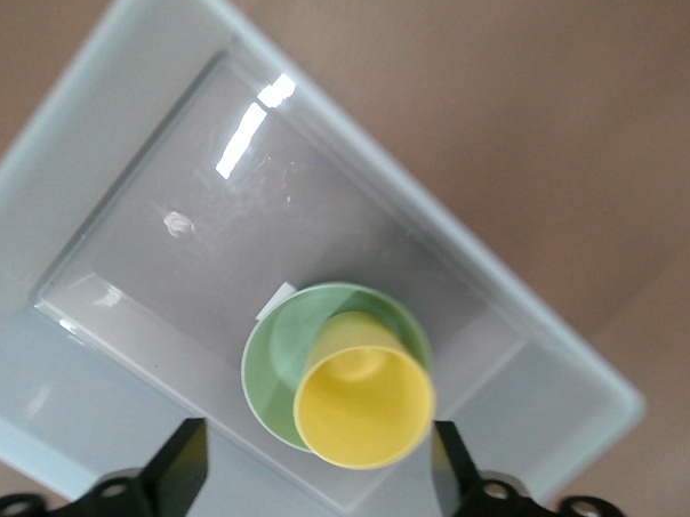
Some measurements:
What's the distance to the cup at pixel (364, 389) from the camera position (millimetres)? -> roughly 311 mm
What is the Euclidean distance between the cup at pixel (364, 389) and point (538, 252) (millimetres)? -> roughly 158 mm
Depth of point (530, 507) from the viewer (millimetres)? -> roughly 106 mm
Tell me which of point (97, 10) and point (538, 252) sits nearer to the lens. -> point (97, 10)
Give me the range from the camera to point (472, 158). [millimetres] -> roughly 297 mm
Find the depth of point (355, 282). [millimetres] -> roughly 312 mm
